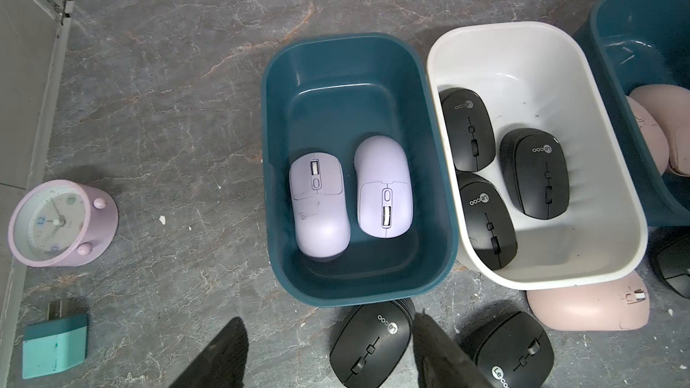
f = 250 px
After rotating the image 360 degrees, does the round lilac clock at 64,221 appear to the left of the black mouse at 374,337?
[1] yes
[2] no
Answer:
[1] yes
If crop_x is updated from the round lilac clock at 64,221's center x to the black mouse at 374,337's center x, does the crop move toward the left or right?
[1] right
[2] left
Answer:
[1] right
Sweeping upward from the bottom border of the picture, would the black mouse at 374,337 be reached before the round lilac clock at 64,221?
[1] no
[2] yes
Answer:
[2] yes
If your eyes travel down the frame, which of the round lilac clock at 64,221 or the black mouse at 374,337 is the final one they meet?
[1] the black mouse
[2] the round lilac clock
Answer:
[1] the black mouse
